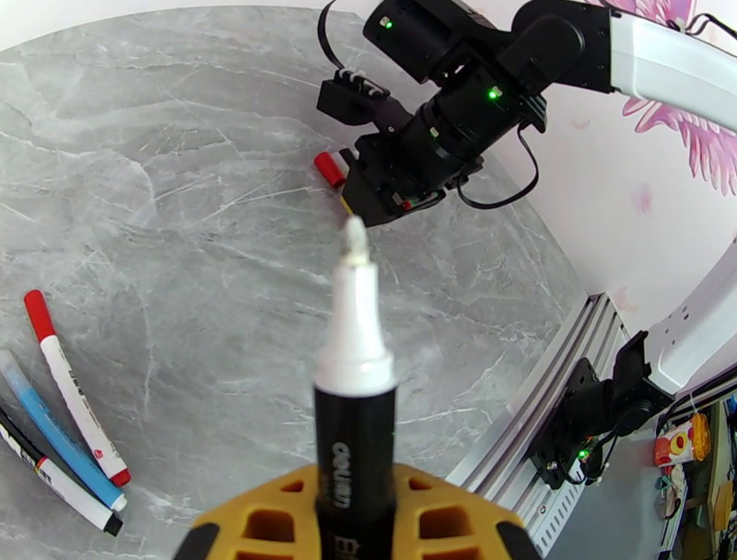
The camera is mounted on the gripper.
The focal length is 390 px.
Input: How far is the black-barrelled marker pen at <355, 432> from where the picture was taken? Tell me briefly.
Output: 5.9 centimetres, roughly.
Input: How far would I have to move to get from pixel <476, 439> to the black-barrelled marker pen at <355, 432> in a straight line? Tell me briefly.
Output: Around 31.5 centimetres, point to point.
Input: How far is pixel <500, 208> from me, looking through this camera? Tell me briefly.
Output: Pixel <500, 208> sits about 52.7 centimetres away.
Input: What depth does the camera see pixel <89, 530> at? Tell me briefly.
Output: It's about 15.6 centimetres away.
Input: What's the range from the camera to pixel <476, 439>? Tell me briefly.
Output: Approximately 33.0 centimetres.
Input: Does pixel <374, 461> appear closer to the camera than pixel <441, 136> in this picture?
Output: Yes
